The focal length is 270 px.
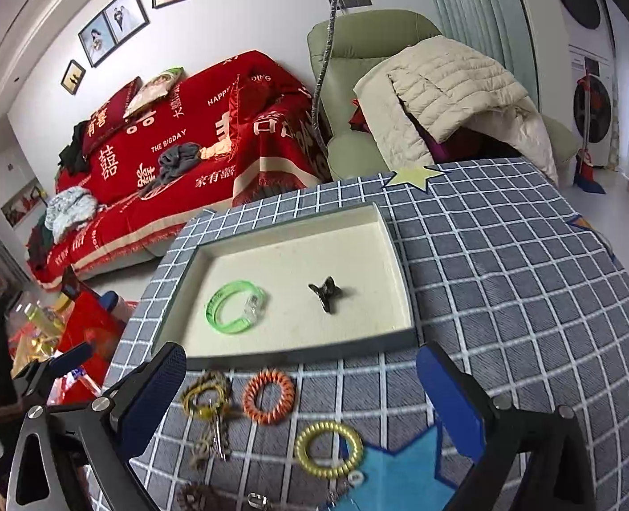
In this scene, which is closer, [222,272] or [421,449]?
[421,449]

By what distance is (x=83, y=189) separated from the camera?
163.6 centimetres

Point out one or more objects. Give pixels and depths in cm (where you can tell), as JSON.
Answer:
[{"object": "cream-lined tray", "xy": [398, 277], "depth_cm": 28.2}, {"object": "orange coil tie", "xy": [269, 397]}, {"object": "clear green bangle", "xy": [235, 307]}, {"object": "yellow coil tie", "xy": [329, 449]}]

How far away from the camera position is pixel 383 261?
0.328 meters

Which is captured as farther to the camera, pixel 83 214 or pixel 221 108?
pixel 83 214

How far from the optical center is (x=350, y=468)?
16.3 cm

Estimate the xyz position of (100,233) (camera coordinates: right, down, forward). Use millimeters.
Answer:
(-1294, -154, 1293)

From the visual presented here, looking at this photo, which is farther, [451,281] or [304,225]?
[304,225]

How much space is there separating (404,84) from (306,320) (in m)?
0.676

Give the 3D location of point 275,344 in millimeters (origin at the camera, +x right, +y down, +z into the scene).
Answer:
(-41, 94, 278)

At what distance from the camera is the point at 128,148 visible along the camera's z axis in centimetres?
152.8

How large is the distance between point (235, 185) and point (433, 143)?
0.714m

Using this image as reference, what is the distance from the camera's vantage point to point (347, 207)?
0.381 meters

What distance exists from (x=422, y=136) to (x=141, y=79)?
2.058 m

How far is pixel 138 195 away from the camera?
4.450 feet

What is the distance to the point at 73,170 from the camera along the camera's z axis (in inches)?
62.36

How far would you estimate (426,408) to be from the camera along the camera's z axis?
0.615 ft

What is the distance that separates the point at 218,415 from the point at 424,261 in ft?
0.926
